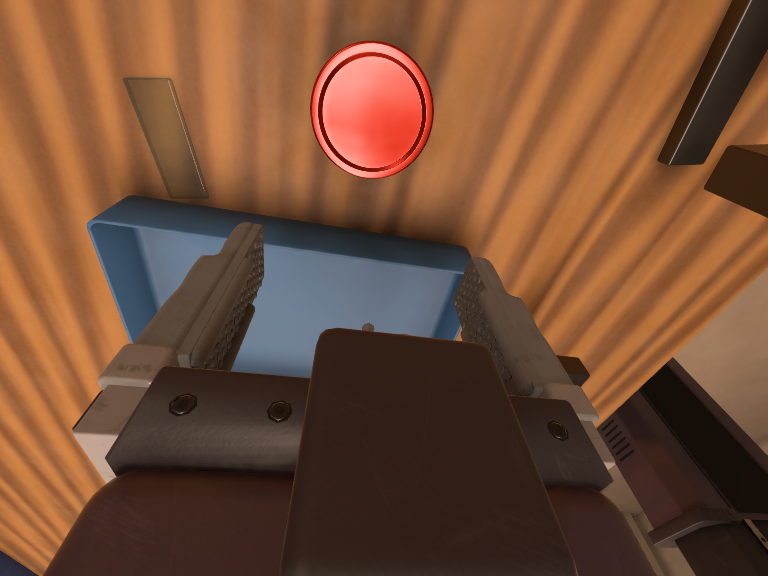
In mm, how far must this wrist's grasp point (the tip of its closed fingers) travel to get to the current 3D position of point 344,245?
113

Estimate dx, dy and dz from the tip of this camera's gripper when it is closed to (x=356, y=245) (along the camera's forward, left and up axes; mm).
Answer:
(112, 14, 24)

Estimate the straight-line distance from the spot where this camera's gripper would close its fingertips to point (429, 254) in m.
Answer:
0.134

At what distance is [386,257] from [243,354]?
0.231 meters

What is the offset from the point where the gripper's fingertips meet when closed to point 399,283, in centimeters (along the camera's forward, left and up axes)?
(17.4, -2.4, -0.6)

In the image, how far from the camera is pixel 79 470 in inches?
21.28

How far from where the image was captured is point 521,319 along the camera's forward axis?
12.2cm

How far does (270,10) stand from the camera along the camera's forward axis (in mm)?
204

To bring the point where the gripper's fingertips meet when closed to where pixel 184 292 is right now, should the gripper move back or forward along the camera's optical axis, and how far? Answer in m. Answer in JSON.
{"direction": "back", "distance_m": 0.058}

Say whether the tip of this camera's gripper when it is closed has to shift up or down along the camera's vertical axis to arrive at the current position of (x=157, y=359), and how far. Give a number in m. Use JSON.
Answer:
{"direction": "down", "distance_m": 0.028}

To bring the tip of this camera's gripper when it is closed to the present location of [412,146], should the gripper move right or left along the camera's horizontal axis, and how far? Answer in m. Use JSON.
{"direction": "right", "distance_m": 0.026}

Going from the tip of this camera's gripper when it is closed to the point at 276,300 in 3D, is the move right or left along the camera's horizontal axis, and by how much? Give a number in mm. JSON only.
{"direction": "left", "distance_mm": 103}

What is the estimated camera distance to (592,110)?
0.246 m

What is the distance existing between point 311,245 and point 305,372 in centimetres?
21.0

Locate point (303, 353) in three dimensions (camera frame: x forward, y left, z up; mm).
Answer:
(389, 95, -77)

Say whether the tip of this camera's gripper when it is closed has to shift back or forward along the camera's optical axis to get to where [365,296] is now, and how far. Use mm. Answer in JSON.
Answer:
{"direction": "forward", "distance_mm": 183}

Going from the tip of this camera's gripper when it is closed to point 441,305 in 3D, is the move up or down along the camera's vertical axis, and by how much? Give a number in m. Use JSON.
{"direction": "down", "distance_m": 0.029}

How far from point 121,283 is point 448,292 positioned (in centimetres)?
29.4

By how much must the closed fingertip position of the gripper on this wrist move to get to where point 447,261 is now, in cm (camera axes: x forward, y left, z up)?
(12.0, -6.2, 1.2)

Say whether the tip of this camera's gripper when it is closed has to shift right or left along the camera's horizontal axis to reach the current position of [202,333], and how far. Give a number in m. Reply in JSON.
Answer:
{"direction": "left", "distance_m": 0.041}
